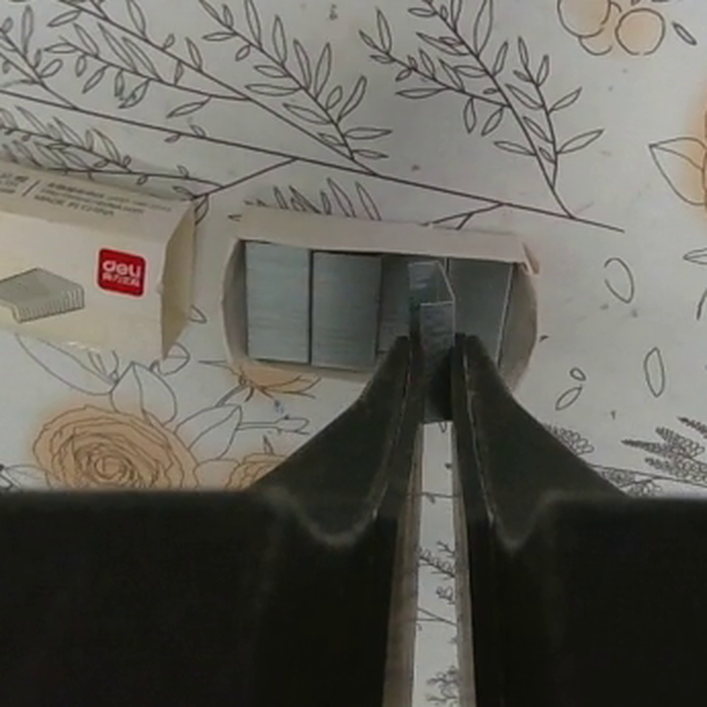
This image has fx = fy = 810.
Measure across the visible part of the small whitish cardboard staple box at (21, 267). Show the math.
Actual span ~ 3.2 cm
Edges: (7, 329), (44, 174)
Span in the image = sqrt((44 - 7)**2 + (329 - 174)**2) = 159 px
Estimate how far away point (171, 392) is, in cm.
18.2
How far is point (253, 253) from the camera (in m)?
0.15
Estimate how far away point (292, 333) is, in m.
0.16
